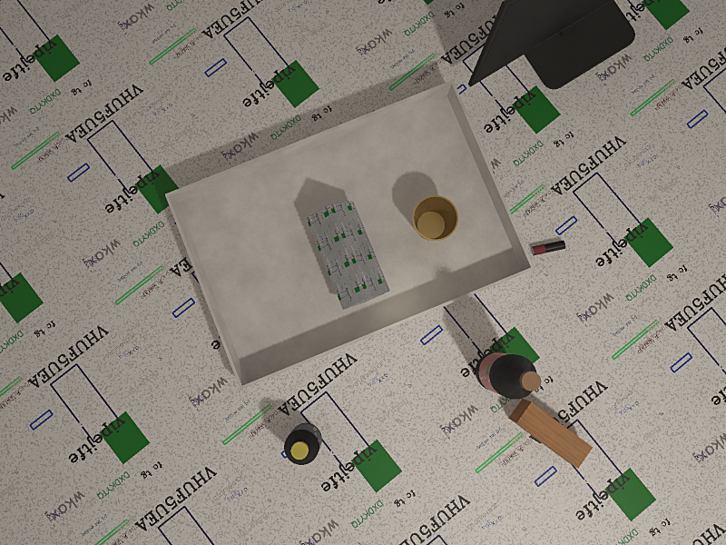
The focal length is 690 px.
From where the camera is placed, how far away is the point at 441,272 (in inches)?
54.58

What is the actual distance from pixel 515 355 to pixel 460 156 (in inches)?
17.42

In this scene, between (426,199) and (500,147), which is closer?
(426,199)

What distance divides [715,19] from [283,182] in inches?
37.70

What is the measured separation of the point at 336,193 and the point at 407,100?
23.0cm

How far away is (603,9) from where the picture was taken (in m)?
1.430

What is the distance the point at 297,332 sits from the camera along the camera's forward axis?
137.5 cm

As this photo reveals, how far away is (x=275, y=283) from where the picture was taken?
1.384 meters

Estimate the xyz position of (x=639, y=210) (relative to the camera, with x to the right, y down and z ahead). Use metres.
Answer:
(0.559, -0.126, 1.401)

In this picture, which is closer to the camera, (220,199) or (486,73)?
(486,73)

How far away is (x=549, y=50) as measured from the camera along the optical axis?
1.422 metres

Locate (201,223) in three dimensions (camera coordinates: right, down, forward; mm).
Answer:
(-326, -98, 1395)

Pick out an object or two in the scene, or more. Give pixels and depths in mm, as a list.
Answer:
- battery (548,247): 1376 mm
- block (550,432): 1287 mm
- bottle (303,443): 1222 mm
- box (348,253): 1291 mm

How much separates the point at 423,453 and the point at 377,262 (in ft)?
1.267

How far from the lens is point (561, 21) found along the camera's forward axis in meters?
1.277

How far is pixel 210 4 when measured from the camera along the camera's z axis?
1441mm

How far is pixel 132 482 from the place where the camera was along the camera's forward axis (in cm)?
135.1
